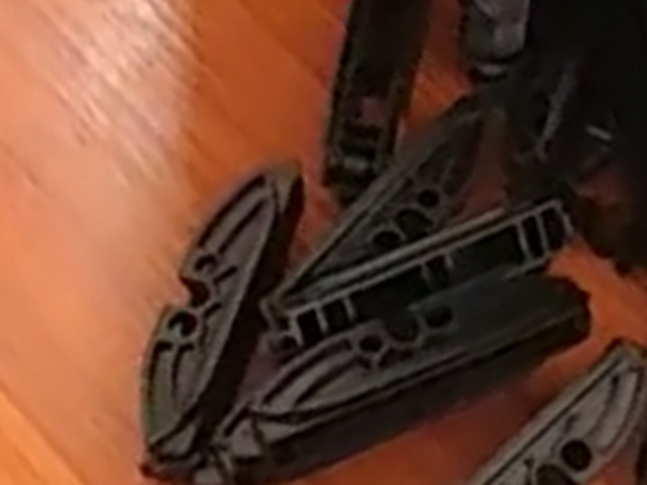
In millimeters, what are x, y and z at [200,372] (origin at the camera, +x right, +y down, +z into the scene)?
(-27, 28, 368)

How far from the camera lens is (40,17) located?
1.438 ft

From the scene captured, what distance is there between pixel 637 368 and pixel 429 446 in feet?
0.168

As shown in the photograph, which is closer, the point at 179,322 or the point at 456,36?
the point at 179,322

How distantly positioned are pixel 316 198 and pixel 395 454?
0.218ft

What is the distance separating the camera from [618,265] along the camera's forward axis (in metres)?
0.397

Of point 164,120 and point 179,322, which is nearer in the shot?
point 179,322

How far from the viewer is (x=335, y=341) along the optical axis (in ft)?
1.155

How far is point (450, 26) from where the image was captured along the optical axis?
0.426m

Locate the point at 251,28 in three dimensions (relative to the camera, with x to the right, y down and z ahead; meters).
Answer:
(-0.019, -0.057, 0.440)

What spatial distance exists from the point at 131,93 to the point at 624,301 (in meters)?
0.136

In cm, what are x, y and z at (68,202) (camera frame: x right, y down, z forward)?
(-6.2, -1.0, 41.1)

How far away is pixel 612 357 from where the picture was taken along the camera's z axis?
372 millimetres

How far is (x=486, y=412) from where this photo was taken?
0.369 m

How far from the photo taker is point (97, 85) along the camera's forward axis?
42.9cm

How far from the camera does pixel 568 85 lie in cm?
40.8

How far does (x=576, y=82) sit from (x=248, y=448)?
5.14 inches

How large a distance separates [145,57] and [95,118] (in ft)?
0.070

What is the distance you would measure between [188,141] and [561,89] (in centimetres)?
9.5

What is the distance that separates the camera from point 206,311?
375mm
